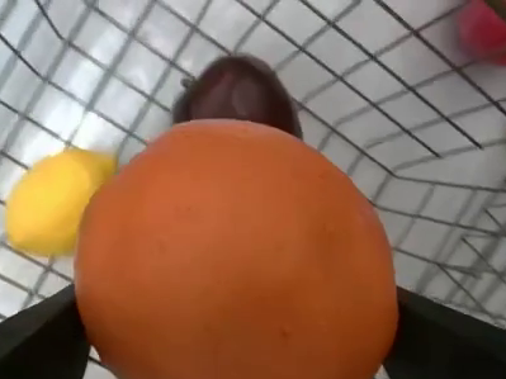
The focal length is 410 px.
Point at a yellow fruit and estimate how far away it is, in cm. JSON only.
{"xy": [53, 190], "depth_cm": 21.0}
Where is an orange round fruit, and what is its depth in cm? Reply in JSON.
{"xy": [236, 285], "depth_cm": 7.1}
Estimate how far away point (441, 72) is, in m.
0.29
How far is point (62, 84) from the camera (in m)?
0.25
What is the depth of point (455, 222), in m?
0.32
